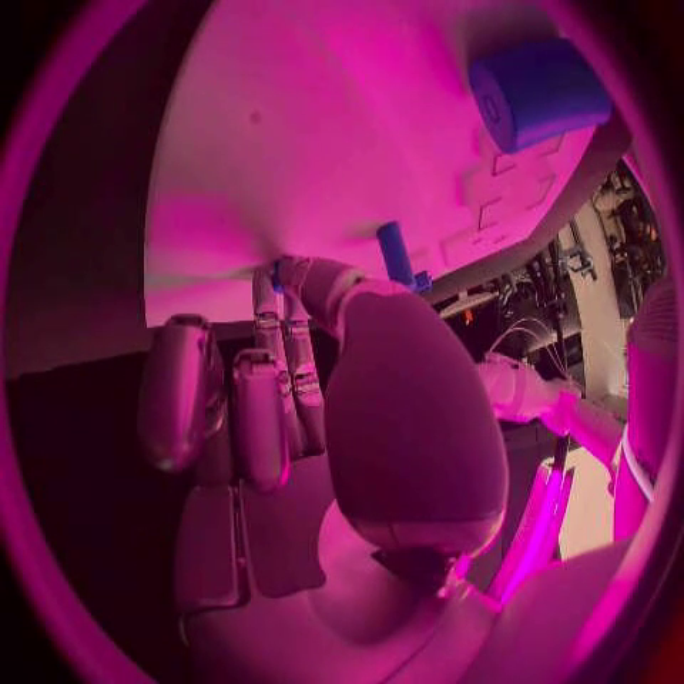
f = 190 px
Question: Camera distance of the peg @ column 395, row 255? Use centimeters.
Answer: 10.8 centimeters

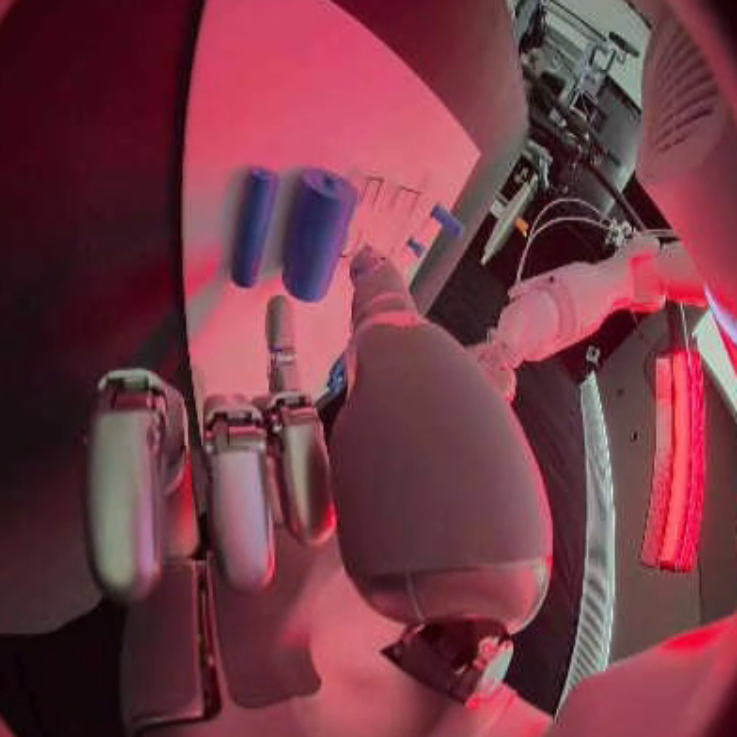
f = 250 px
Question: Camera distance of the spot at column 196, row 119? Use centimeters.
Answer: 6.0 centimeters

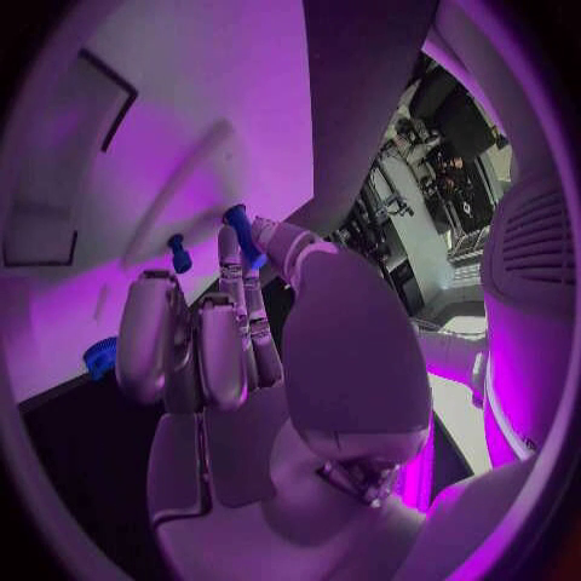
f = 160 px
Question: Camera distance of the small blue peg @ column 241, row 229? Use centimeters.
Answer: 11.6 centimeters

